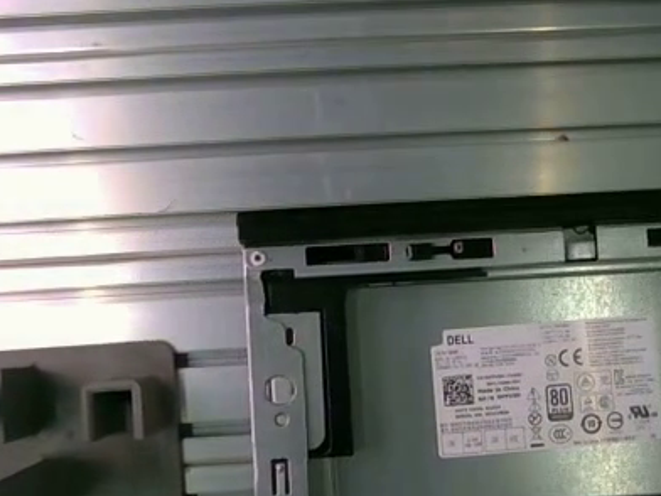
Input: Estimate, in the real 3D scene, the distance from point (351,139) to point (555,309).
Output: 19.9 cm
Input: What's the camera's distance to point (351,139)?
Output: 39.4 cm
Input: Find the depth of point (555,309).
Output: 22.5 cm
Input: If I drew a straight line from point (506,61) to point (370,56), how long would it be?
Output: 8.0 cm
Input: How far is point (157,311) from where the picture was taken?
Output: 37.5 cm
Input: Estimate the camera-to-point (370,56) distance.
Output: 40.1 cm
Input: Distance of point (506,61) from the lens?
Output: 40.5 cm
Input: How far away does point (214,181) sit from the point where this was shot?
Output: 38.6 cm
